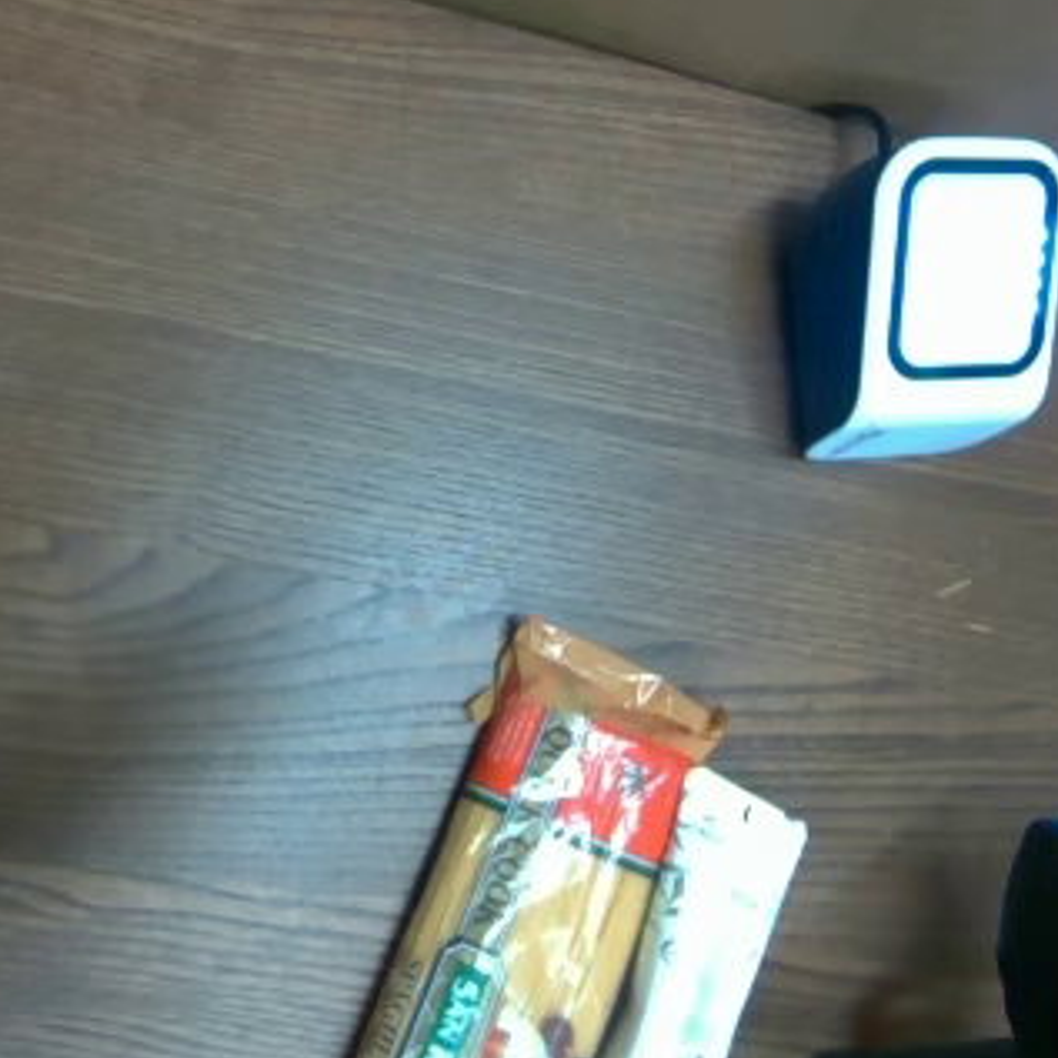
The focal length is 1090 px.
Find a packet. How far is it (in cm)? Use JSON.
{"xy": [502, 979], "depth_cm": 39.9}
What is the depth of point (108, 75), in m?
0.445
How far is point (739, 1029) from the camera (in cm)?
44.7
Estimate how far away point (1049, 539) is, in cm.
50.9
